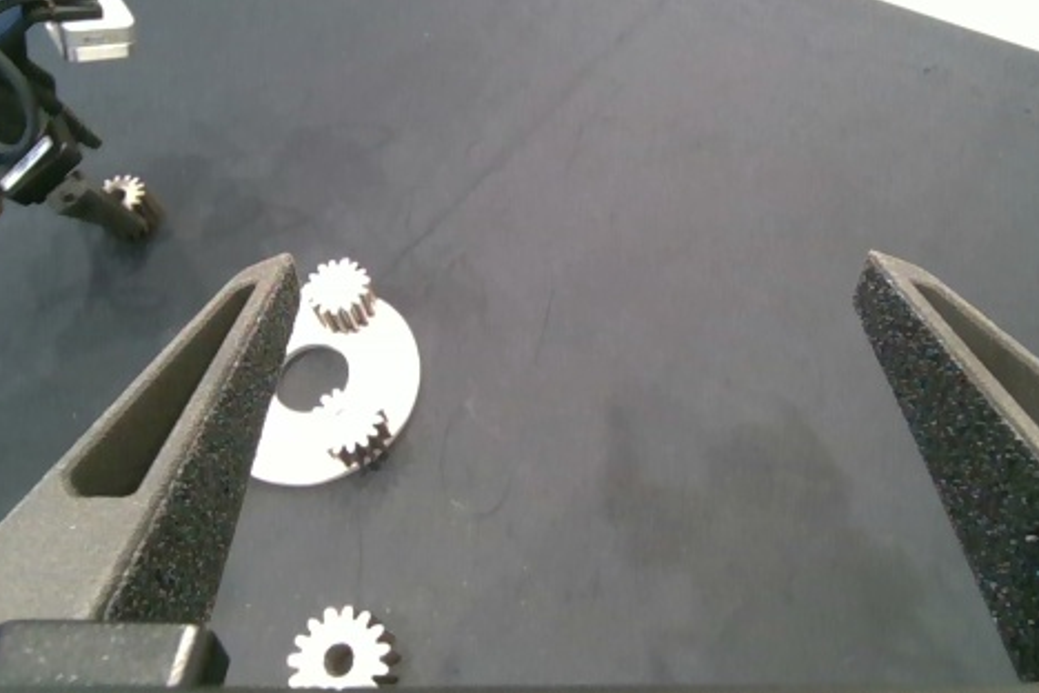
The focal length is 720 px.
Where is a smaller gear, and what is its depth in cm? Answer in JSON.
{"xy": [347, 656], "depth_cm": 36.8}
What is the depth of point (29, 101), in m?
0.393
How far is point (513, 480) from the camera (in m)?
0.424
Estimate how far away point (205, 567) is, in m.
0.085
